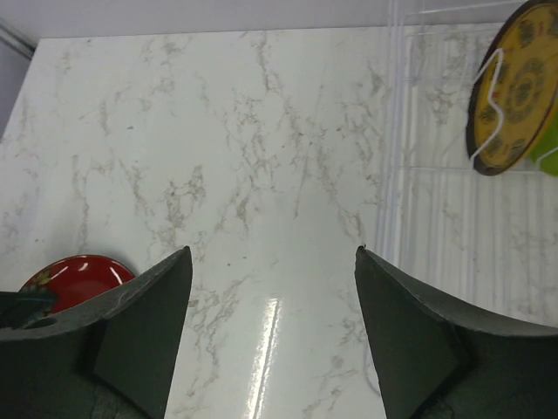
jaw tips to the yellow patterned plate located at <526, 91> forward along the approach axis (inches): 7
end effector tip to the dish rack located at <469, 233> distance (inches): 12
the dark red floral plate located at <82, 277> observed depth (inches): 18
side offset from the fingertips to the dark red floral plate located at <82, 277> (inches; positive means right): -10
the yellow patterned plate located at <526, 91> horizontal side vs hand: right
